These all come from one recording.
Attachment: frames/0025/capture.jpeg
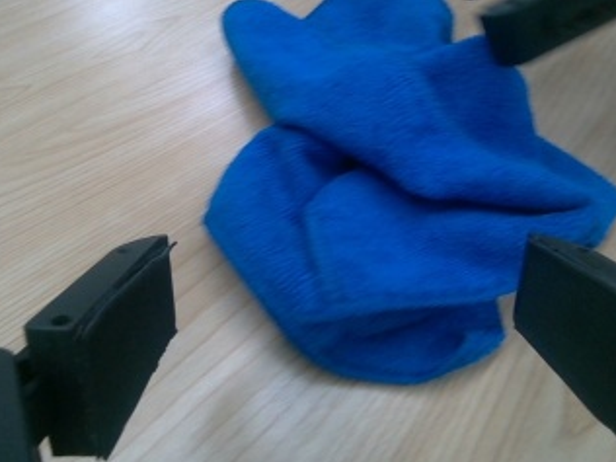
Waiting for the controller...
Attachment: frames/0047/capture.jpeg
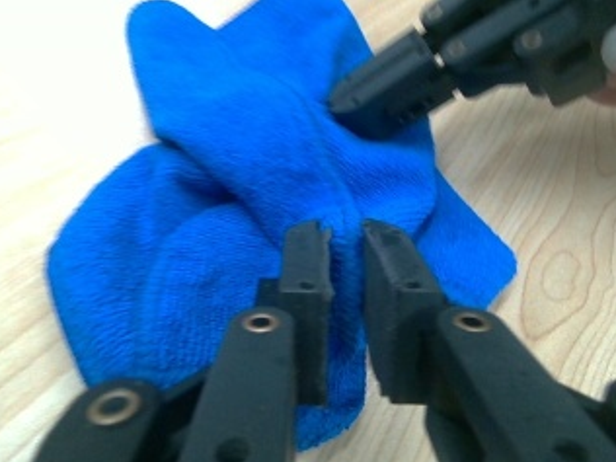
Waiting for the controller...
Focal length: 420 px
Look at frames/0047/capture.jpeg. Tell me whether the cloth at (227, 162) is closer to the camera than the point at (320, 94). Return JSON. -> {"value": true}
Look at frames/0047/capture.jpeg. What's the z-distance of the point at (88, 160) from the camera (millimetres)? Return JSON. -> {"value_mm": 177}
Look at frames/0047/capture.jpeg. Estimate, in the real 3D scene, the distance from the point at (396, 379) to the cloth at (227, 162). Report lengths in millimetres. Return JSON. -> {"value_mm": 82}
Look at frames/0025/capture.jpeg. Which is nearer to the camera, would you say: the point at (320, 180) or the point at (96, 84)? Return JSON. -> {"value": "point at (320, 180)"}
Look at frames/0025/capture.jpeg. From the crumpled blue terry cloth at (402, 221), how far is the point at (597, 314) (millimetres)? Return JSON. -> {"value_mm": 80}
